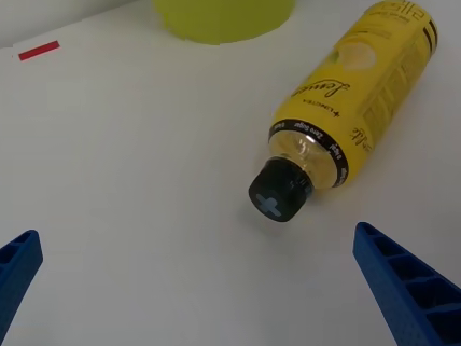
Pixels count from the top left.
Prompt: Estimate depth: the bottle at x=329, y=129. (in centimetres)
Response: 24.2 centimetres.

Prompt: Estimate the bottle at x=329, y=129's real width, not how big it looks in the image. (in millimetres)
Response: 58 millimetres.

